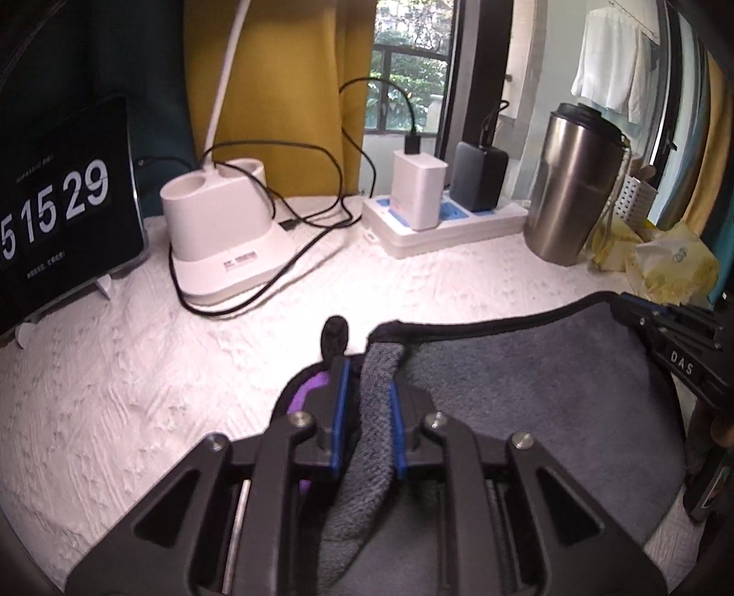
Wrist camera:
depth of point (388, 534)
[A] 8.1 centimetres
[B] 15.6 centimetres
[A] 8.1 centimetres
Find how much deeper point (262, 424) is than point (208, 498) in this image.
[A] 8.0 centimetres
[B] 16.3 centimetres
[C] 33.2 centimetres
[A] 8.0 centimetres
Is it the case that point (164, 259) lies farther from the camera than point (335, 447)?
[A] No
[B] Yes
[B] Yes
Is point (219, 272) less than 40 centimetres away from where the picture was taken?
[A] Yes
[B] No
[A] Yes
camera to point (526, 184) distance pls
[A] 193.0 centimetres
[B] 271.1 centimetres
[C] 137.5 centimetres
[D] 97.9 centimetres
[A] 193.0 centimetres
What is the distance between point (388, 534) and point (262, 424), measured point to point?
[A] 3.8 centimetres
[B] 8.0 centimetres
[B] 8.0 centimetres
